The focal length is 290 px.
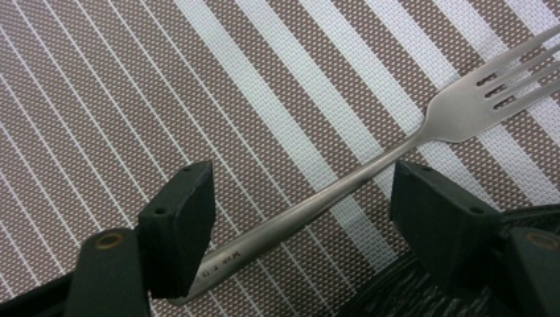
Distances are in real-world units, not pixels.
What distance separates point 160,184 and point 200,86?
48 mm

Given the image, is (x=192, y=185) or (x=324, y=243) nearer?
(x=192, y=185)

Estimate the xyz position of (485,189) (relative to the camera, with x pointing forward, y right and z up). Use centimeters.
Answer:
(11.8, 8.5, -1.3)

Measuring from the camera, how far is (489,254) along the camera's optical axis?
64 millimetres

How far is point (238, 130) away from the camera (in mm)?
129

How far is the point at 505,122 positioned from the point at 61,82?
20.2cm

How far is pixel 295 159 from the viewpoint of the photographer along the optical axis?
0.413 feet

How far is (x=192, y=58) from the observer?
13.3 cm

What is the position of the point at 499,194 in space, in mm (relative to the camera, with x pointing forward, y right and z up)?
(117, 91, -15)

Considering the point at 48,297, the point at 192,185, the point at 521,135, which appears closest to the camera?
the point at 48,297

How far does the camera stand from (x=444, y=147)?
0.397ft

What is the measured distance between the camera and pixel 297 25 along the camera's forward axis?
130 mm

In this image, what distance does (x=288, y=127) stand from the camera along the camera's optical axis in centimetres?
12.7

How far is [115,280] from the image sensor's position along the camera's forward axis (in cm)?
5.2

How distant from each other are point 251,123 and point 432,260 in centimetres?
8.6

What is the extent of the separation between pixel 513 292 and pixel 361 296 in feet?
0.206

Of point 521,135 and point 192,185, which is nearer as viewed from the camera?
point 192,185

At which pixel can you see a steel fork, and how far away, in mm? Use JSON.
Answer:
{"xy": [370, 167], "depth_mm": 121}
